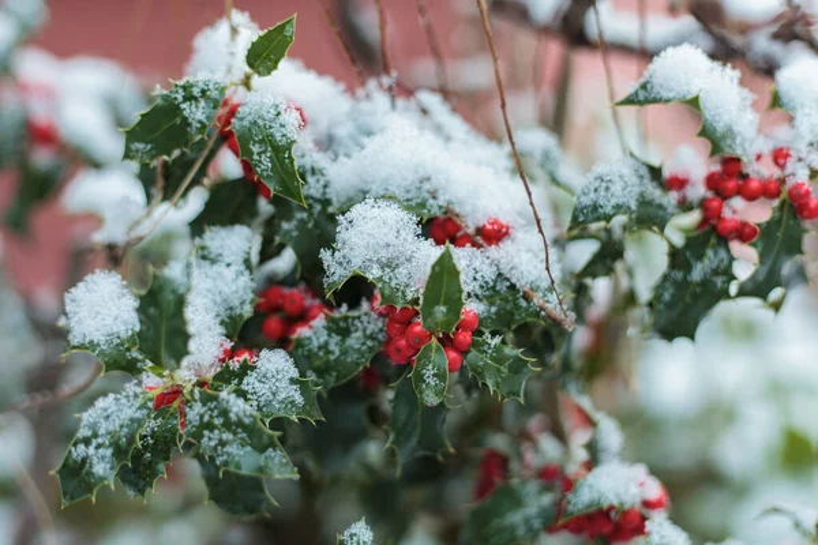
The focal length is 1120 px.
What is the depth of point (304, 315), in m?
0.53
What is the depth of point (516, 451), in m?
0.65
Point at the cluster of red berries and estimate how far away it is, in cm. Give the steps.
Position in the image: (419, 335)
Endpoints: (386, 330), (471, 341)
Span in the image = √((471 − 386)² + (341 − 330)²) = 86 px
Physical span ≈ 3.6 cm
Depth = focal length × physical span / span in the image = 1120 × 3.6 / 86 = 46.9 cm
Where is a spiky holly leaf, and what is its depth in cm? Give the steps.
Position in the image: (104, 443)
Endpoints: (63, 504), (141, 387)
Span in the image = √((141 − 63)² + (504 − 387)²) = 141 px
Physical span ≈ 5.9 cm
Depth = focal length × physical span / span in the image = 1120 × 5.9 / 141 = 46.9 cm
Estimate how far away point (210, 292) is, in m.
0.51
